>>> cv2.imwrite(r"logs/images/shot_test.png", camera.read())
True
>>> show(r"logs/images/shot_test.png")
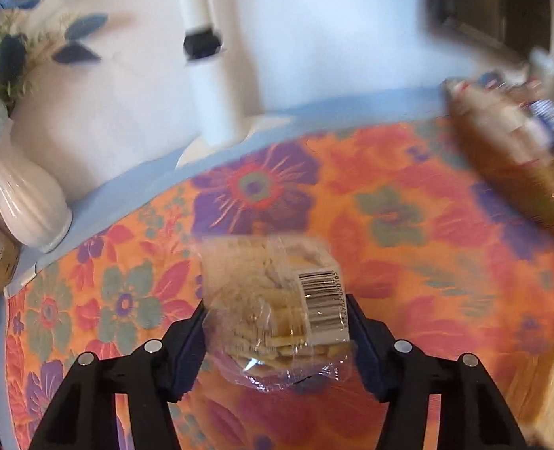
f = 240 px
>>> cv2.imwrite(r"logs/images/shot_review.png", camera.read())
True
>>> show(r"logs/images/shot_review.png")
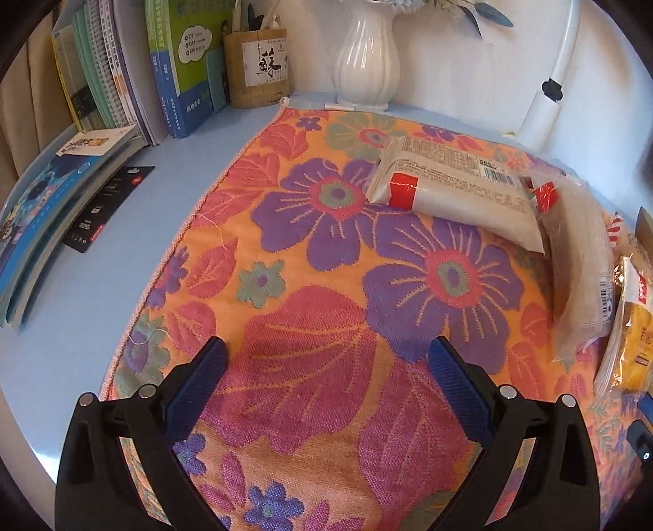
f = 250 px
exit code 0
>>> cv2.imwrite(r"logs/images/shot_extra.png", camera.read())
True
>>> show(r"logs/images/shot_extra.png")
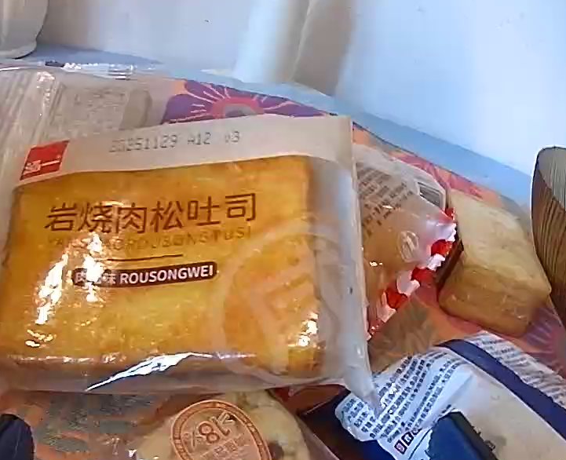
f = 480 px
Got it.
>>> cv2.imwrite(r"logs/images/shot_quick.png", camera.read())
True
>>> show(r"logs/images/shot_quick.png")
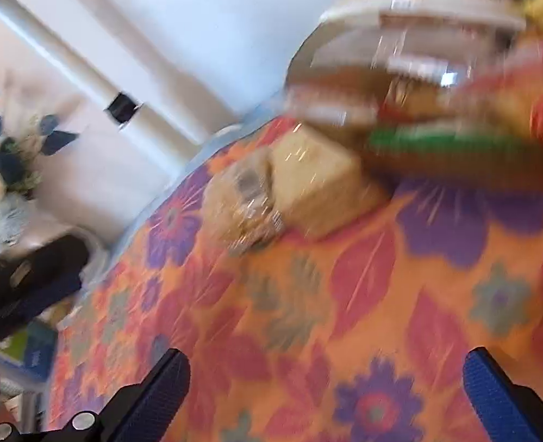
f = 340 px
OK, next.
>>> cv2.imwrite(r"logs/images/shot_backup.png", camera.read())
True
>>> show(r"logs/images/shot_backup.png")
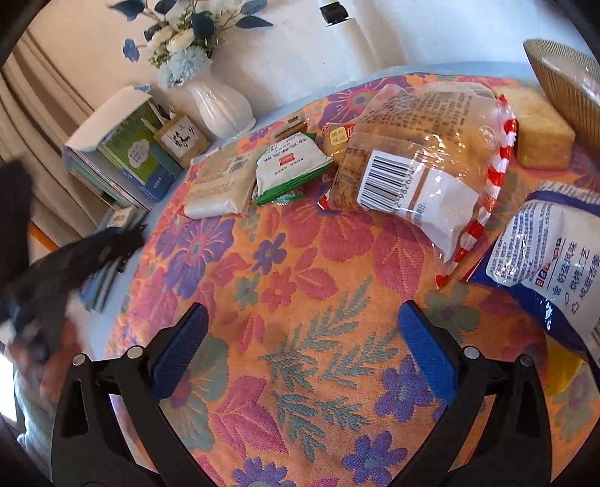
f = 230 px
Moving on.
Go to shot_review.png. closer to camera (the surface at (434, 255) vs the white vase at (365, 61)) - the surface at (434, 255)
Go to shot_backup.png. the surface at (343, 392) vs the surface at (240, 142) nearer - the surface at (343, 392)
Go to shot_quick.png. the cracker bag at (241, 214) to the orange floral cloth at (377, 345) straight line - 115 mm
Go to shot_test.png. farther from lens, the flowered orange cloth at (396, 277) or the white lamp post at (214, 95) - the white lamp post
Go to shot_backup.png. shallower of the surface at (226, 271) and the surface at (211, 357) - the surface at (211, 357)
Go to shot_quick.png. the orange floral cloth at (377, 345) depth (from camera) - 131 mm
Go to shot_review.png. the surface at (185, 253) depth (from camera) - 142 mm
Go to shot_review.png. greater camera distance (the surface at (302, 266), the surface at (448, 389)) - the surface at (302, 266)
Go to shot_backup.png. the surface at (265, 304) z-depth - 156 mm
